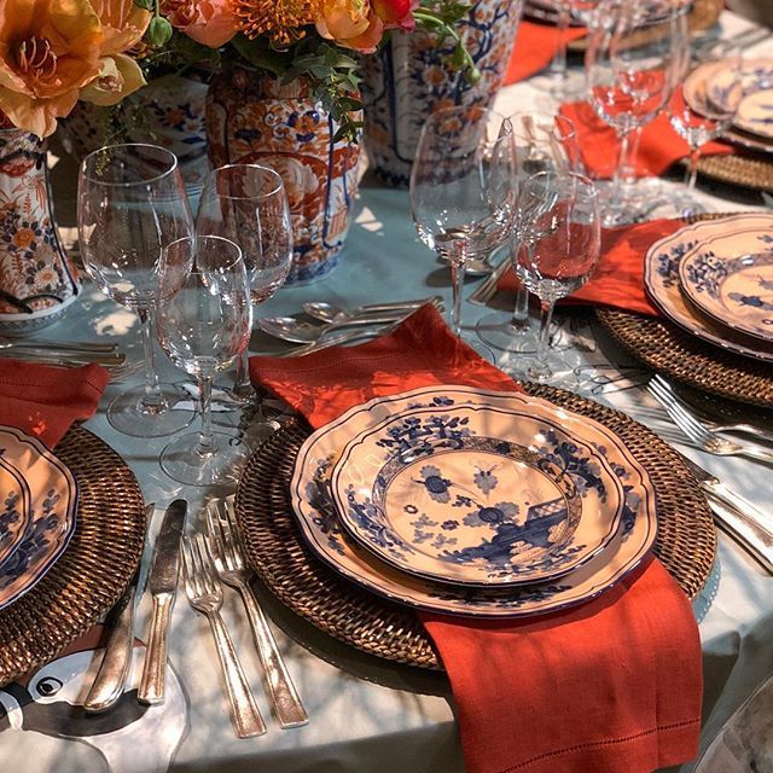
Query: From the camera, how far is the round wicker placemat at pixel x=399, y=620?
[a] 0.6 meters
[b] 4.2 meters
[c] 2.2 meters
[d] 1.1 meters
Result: d
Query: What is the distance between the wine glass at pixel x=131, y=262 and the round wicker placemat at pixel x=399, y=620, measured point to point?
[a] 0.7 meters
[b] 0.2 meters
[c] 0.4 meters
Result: c
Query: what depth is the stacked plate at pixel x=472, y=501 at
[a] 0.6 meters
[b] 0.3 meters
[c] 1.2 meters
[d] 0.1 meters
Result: c
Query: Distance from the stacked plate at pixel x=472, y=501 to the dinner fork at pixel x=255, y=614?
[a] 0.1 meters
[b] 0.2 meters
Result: b
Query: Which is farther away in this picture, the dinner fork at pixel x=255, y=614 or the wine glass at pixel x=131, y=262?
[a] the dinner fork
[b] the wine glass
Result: b
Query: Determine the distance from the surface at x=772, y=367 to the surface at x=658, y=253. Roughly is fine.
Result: 0.2 meters.
